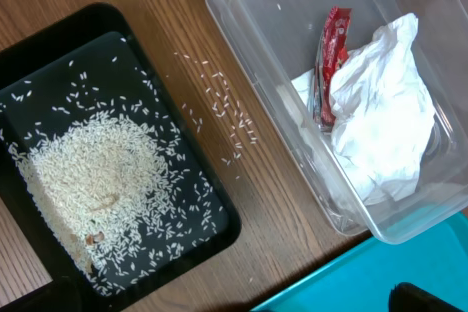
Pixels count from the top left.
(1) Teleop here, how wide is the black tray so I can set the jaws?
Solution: around 19.7 cm
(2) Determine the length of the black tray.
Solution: around 28.7 cm
